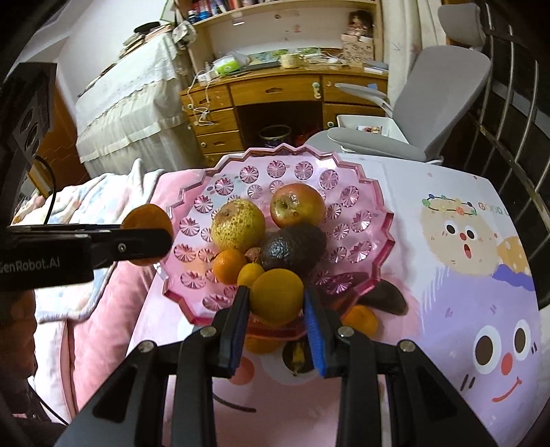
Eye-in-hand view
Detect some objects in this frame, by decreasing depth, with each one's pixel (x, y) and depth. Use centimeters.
1. wooden desk: [225, 117]; 107.5 cm
2. red apple: [291, 204]; 24.3 cm
3. pink plastic fruit bowl: [356, 224]; 23.5 cm
4. dark green avocado: [298, 248]; 21.4 cm

